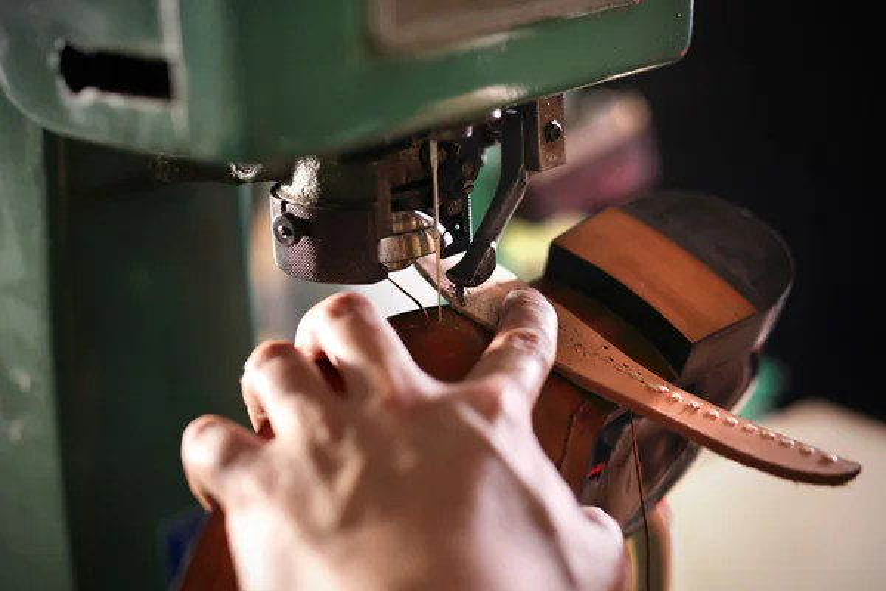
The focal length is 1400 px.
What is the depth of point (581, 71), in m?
0.413
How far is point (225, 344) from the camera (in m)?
0.553
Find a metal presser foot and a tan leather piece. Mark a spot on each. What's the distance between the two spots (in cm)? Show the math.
Metal presser foot: pixel (516, 170), depth: about 45.0 cm
Tan leather piece: pixel (651, 390), depth: about 43.2 cm
Difference in the image plane: about 8.1 cm
Depth difference = 45.0 - 43.2 = 1.8 cm
Straight-line distance = sqrt(difference in the image plane^2 + depth difference^2) = sqrt(8.1^2 + 1.8^2) = 8.3 cm
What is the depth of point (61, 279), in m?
0.471
